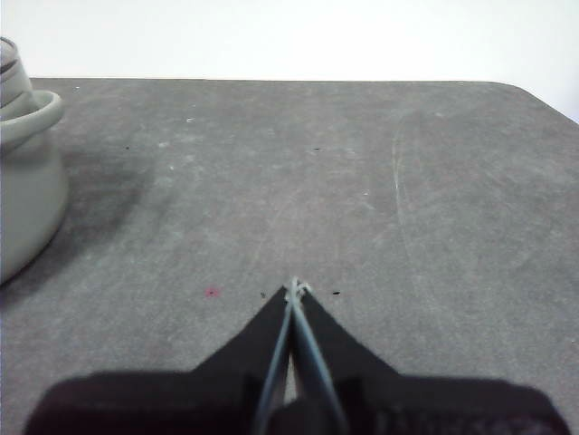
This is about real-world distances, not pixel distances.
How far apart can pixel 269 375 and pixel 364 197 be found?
33.4 centimetres

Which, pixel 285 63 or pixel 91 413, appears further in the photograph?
pixel 285 63

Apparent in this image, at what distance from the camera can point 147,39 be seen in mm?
674

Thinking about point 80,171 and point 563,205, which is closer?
point 563,205

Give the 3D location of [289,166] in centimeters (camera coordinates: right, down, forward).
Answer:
(-0.9, -5.6, 45.3)

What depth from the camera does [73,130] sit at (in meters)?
0.521

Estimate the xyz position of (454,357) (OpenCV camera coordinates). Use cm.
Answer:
(9.6, 8.6, 24.9)

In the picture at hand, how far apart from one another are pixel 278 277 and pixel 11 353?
6.77 inches

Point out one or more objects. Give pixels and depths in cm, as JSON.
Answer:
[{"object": "pot", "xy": [27, 173], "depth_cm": 27.1}]

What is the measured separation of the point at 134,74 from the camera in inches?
27.76

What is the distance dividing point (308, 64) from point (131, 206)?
442mm

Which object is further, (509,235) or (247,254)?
(509,235)

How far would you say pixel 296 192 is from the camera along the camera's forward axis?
40.7 centimetres

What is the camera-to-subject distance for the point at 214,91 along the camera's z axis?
658mm

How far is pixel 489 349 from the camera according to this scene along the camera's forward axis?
25.5cm

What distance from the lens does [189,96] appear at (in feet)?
2.093

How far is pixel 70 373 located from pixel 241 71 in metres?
0.581

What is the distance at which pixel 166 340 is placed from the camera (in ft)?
0.837
